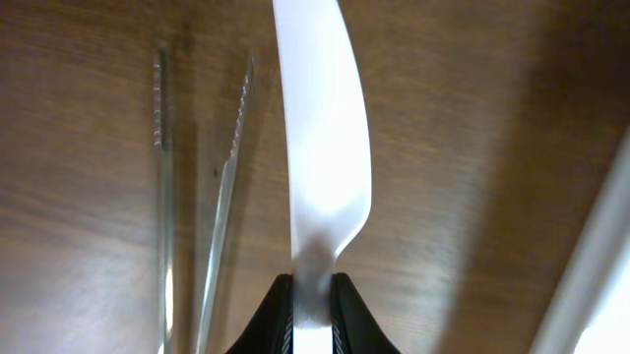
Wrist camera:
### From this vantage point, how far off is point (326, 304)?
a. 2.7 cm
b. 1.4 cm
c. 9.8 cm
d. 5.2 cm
c.

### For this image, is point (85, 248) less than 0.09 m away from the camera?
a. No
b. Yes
a.

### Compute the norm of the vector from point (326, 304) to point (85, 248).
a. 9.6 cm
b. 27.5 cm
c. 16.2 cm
c.

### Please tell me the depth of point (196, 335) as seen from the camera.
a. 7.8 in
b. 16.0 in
a.

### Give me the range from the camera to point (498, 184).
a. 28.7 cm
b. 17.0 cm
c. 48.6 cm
b.

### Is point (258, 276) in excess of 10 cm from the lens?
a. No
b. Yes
b.

